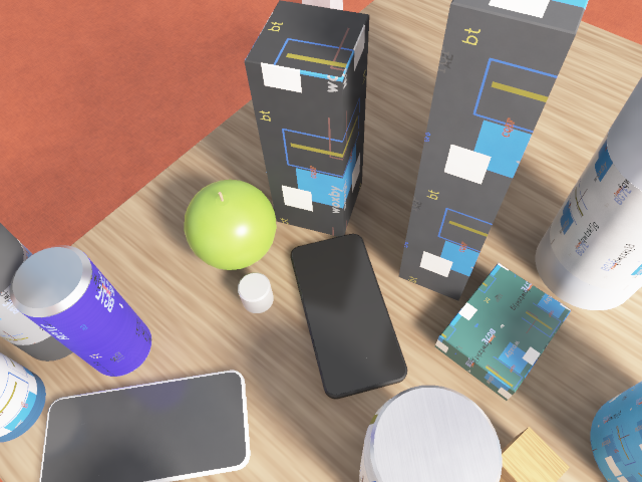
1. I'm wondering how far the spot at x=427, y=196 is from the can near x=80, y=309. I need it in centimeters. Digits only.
24.6
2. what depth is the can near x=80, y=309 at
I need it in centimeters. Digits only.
33.9
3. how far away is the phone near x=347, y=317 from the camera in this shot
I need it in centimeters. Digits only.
44.9
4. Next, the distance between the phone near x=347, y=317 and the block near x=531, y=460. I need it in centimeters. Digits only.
17.5
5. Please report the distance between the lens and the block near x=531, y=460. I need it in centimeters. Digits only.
36.0
